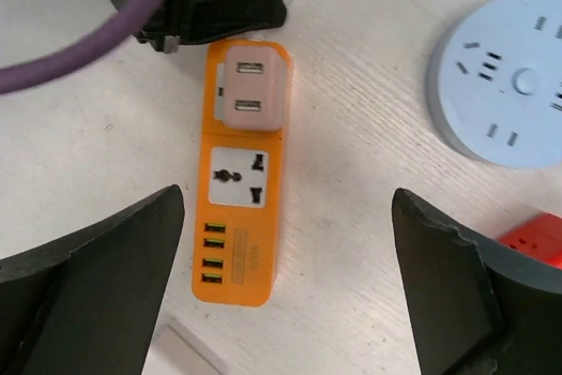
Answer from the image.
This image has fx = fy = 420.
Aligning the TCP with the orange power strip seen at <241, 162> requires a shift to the left.
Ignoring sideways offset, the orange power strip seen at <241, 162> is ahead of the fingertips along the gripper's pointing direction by 69 mm.
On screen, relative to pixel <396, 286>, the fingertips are higher.
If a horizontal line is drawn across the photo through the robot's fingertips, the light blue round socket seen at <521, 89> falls above it.
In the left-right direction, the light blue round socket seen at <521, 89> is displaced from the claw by 129 mm to the right.
